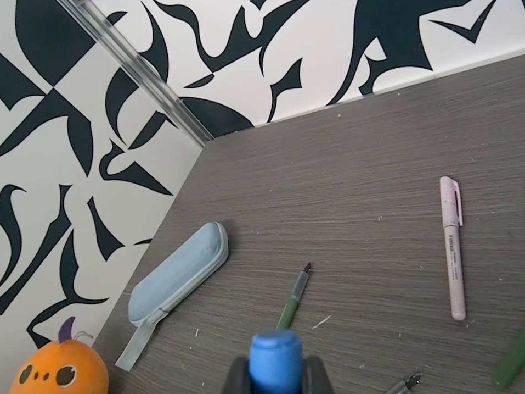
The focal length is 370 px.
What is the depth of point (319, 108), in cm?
68.3
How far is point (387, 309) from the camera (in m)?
0.347
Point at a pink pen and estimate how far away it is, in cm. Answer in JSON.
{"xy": [447, 186], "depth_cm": 37.7}
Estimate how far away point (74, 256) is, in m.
0.667
